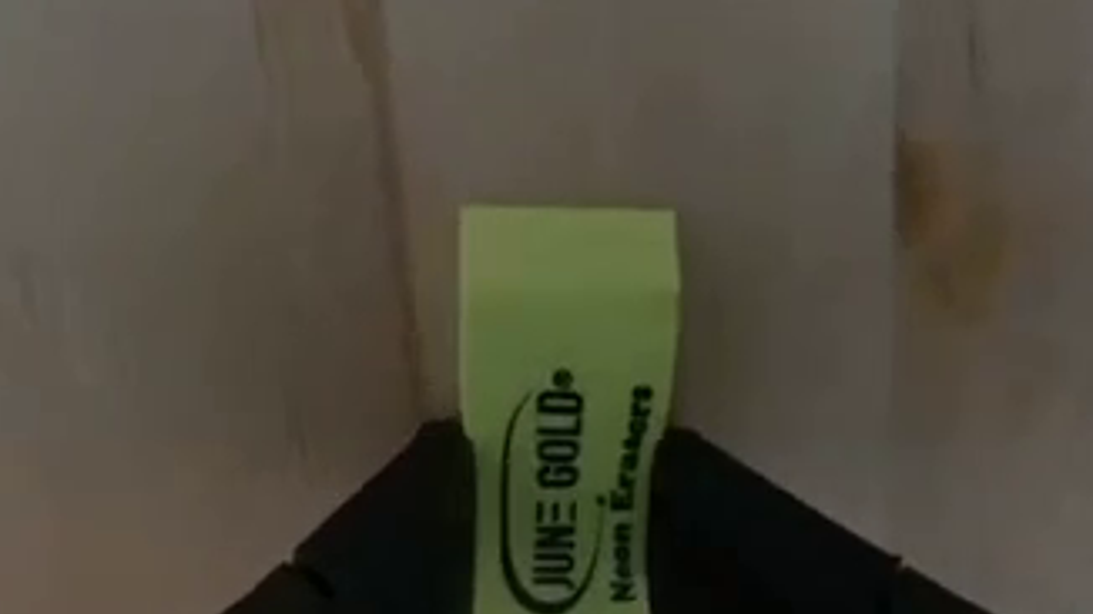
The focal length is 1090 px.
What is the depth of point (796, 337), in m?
0.106
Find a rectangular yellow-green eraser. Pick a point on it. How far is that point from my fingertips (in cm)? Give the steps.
Where the fingertips would meet: at (577, 491), depth ≈ 11.0 cm
Rectangular yellow-green eraser: at (571, 270), depth ≈ 9.7 cm
Ahead = object depth − fingertip depth = 9.7 − 11.0 = -1.3 cm
Right of the fingertips ≈ -0.2 cm
Down from the fingertips ≈ -2.2 cm
Distance = √(ahead² + right² + down²) = √((-1.3)² + (-0.2)² + (-2.2)²) = 2.6 cm
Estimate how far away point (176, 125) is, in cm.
9.8
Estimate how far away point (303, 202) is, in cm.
10.1
